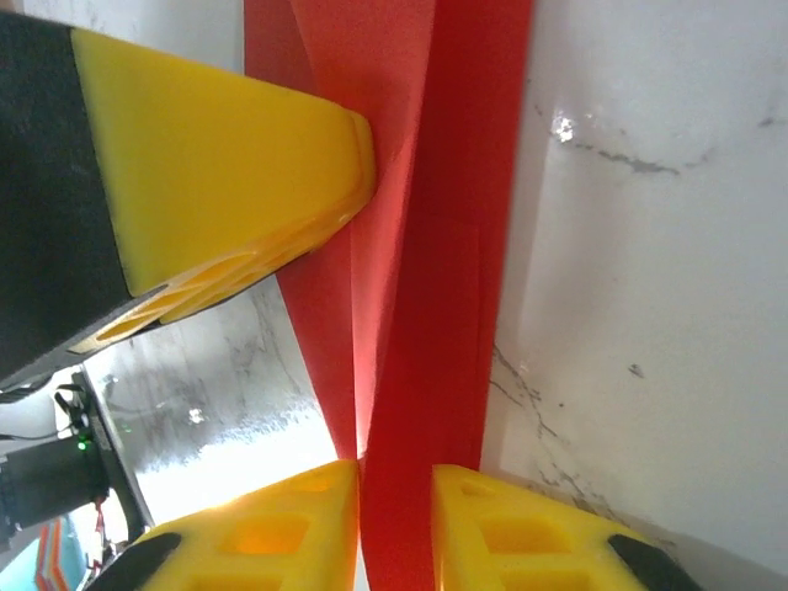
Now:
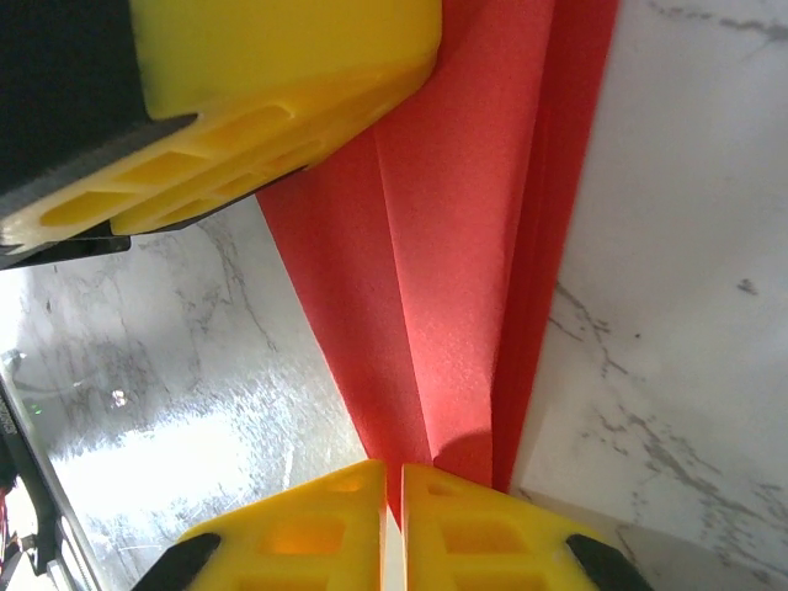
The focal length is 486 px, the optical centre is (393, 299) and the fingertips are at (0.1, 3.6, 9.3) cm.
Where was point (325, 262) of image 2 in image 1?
[321, 326]
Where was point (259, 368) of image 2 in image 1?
[288, 409]
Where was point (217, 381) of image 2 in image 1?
[258, 417]
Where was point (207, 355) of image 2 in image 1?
[250, 394]
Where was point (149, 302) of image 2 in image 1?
[205, 345]
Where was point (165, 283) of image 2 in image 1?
[217, 331]
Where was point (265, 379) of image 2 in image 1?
[293, 419]
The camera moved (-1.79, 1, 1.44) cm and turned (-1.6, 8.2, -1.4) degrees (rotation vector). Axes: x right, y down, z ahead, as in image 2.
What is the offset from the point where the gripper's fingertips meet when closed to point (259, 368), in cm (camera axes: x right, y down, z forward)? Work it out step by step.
Same point in image 1: (288, 409)
Lens distortion: small
Corrected for the turn = (288, 409) rotated by (1.6, -8.2, 1.4) degrees = (211, 396)
Shift in x = 211 - 259 = -48 px
Pixels from centre = 211 - 393 = -182 px
Depth = (focal length * move right - pixels from centre * move ahead) / shift = (486 * (-1.79) - (-182) * 1.44) / (-48) = (-869.94 - (-262.08)) / (-48) = -607.86 / (-48) = 12.7 cm
Right of the camera = (x - centre x) * depth / focal length = (259 - 393) * 12.7 / 486 = -3.5 cm
Down from the camera = (y - centre y) * depth / focal length = (368 - 299) * 12.7 / 486 = 1.8 cm
From the fingertips = (right, down, depth) - fingertips = (-3.5, 1.8, 12.7) - (0.1, 3.6, 9.3) = (-3.6, -1.8, 3.4) cm
Between the fingers? no
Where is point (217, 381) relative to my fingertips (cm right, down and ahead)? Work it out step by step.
Same point in image 1: (258, 417)
Lens distortion: small
Corrected for the turn = (258, 417) rotated by (1.6, -8.2, 1.4) degrees = (178, 404)
Shift in x = 178 - 217 = -39 px
Pixels from centre = 178 - 393 = -215 px
Depth = (focal length * move right - pixels from centre * move ahead) / shift = (486 * (-1.79) - (-215) * 1.44) / (-39) = (-869.94 - (-309.6)) / (-39) = -560.34 / (-39) = 14.4 cm
Right of the camera = (x - centre x) * depth / focal length = (217 - 393) * 14.4 / 486 = -5.2 cm
Down from the camera = (y - centre y) * depth / focal length = (381 - 299) * 14.4 / 486 = 2.4 cm
From the fingertips = (right, down, depth) - fingertips = (-5.2, 2.4, 14.4) - (0.1, 3.6, 9.3) = (-5.3, -1.2, 5.1) cm
Between the fingers? no
